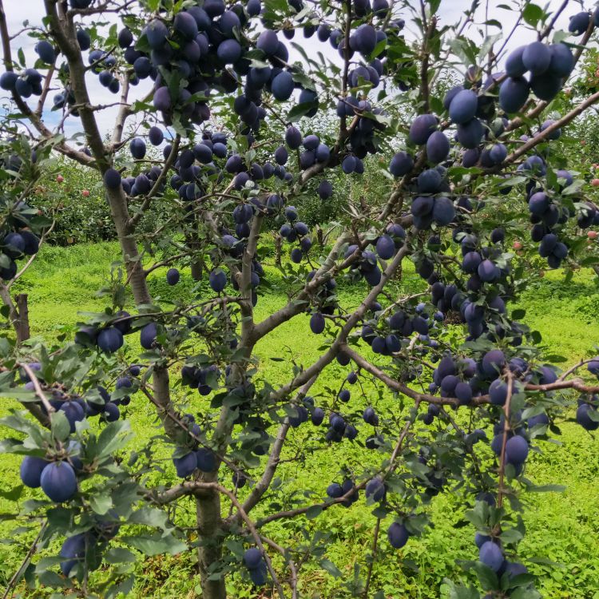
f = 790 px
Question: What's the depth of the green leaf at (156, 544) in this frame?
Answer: ~95.3 centimeters.

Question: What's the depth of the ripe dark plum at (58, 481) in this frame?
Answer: ~90.4 centimeters.

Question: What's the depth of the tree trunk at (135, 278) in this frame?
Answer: ~162.6 centimeters.

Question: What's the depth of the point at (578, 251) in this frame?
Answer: ~129.3 centimeters.

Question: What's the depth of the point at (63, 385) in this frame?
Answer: ~102.8 centimeters.

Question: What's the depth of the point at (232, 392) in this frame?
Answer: ~145.7 centimeters.

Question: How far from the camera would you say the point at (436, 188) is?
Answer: ~117.2 centimeters.

